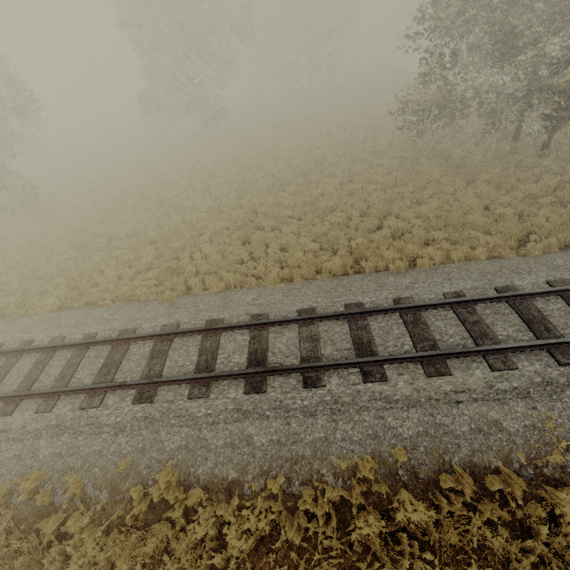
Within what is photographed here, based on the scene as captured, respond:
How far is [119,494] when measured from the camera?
5852 millimetres

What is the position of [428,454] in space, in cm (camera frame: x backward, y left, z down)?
(-544, -275, 324)

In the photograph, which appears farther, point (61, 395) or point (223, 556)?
point (61, 395)

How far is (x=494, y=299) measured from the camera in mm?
7609

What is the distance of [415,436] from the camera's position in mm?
5664

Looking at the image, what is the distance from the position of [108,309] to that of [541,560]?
12.2 meters

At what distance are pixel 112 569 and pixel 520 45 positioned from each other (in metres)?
19.5

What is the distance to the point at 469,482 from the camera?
4.88 metres

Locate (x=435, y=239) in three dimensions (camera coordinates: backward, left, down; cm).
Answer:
(-1077, -571, -173)

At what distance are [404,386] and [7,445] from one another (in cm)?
936

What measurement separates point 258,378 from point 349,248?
6528 mm

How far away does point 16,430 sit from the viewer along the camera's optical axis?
6.90 metres

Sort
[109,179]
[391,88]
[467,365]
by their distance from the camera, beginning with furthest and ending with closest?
[391,88], [109,179], [467,365]

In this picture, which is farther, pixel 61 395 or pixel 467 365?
pixel 61 395

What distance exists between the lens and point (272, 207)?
14.2m

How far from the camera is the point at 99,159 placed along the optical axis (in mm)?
26938

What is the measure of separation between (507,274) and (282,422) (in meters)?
7.83

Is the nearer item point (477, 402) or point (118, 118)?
point (477, 402)

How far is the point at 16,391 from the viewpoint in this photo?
763cm

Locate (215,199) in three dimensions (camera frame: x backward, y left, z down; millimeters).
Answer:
(-16984, 4166, -5069)

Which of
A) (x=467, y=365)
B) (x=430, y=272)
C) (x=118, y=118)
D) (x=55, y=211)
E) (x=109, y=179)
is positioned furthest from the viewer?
(x=118, y=118)

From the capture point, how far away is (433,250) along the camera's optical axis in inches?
384

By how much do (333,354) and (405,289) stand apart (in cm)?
319
